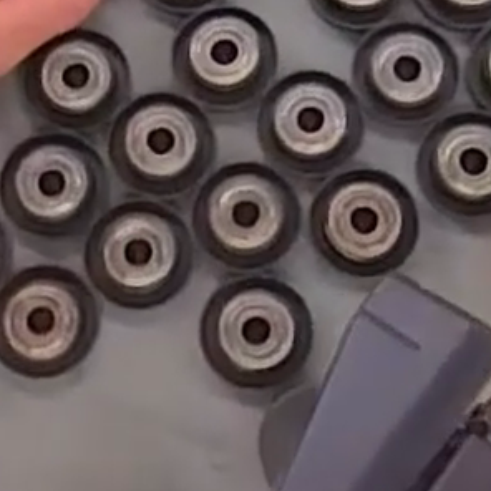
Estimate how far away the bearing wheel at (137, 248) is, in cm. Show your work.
Opposite edges: (137, 201), (137, 309)
Actual size: about 3.2 cm
Apparent size = 309 - 201 = 108 px
Focal length: about 1150 px
Distance from the camera = focal length * actual size / apparent size = 1150 * 3.2 / 108 = 34.1 cm
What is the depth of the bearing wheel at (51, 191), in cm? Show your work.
Opposite edges: (0, 186), (104, 186)
Actual size: about 3.2 cm
Apparent size = 104 - 0 = 104 px
Distance from the camera = focal length * actual size / apparent size = 1150 * 3.2 / 104 = 35.4 cm
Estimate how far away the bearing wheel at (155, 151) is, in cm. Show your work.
Opposite edges: (109, 144), (213, 144)
Actual size: about 3.2 cm
Apparent size = 213 - 109 = 104 px
Distance from the camera = focal length * actual size / apparent size = 1150 * 3.2 / 104 = 35.4 cm
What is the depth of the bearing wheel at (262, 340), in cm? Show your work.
Opposite edges: (199, 333), (312, 333)
Actual size: about 3.3 cm
Apparent size = 312 - 199 = 113 px
Distance from the camera = focal length * actual size / apparent size = 1150 * 3.3 / 113 = 33.6 cm
